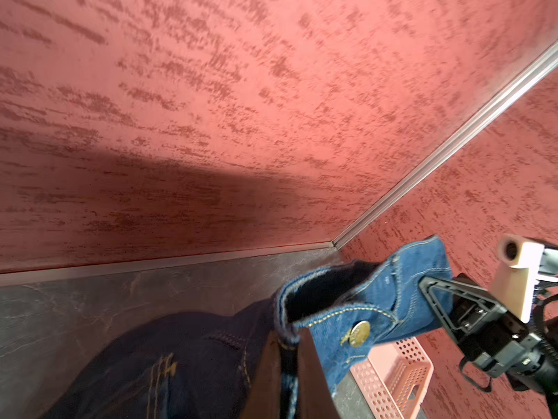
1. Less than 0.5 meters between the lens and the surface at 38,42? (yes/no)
yes
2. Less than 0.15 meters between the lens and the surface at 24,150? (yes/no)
no
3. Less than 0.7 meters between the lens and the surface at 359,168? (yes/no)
yes
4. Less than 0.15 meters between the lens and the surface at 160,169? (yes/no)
no
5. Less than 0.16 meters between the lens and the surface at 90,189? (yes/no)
no
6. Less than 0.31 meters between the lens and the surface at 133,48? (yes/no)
yes
